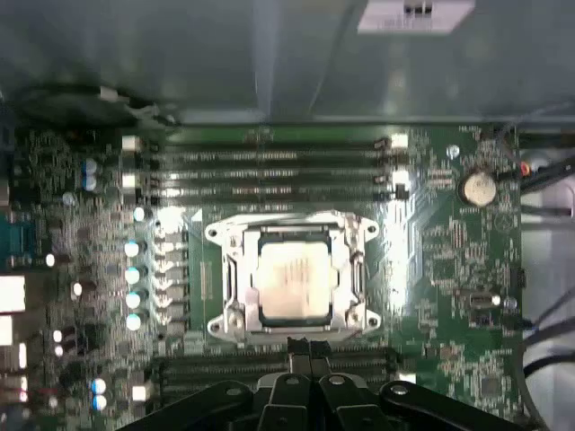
camera-to-metal-framed socket at (225, 279) distance:
0.208m
depth of the cpu at (293, 283):
0.206m
depth of the green motherboard at (448, 261):
0.220m
pixel (52, 138) distance from lens:
0.206m
pixel (114, 118) depth from viewpoint:
0.197m
the metal-framed socket at (225, 279) to pixel (381, 60) straight line:
0.140m
